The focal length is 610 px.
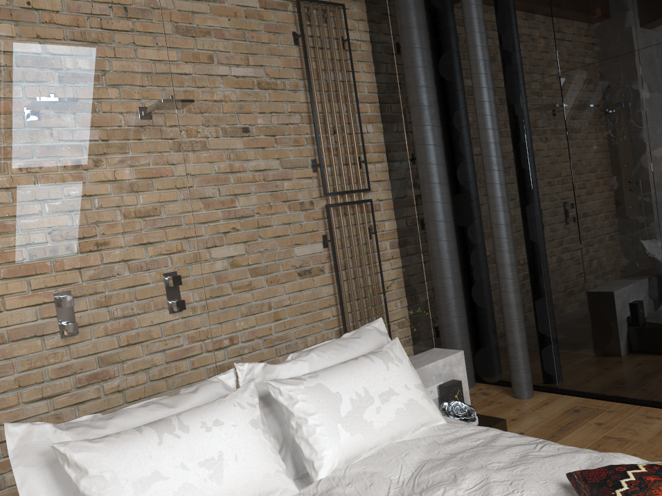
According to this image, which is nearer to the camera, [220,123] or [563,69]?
[220,123]

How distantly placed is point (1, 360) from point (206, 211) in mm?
990

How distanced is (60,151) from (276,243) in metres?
1.03

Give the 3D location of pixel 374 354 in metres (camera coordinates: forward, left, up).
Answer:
(2.64, -0.19, -0.46)

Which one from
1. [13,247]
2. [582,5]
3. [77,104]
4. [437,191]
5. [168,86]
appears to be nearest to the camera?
[13,247]

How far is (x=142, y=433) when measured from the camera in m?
1.95

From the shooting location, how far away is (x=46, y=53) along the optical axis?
7.57 feet

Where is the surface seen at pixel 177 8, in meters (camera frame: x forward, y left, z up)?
(2.66, 0.67, 1.04)

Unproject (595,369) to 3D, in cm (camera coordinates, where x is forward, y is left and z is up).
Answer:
(381, -163, -75)

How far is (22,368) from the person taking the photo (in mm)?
2198

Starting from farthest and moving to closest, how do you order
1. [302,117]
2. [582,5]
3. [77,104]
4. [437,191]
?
[437,191] > [582,5] > [302,117] > [77,104]

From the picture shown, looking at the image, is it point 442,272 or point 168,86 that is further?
point 442,272

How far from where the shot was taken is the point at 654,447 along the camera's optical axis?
3.00 metres

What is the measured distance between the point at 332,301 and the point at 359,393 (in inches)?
29.6

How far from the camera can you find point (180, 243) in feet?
8.56

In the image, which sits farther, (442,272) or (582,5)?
(442,272)

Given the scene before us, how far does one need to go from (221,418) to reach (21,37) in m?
1.57

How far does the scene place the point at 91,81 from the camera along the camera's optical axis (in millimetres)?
2409

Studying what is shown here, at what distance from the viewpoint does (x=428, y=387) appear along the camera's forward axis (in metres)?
3.24

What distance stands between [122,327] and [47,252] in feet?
1.34

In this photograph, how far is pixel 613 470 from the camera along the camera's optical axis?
5.67 ft

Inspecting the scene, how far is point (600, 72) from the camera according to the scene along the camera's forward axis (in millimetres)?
3524

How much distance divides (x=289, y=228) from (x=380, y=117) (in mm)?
902
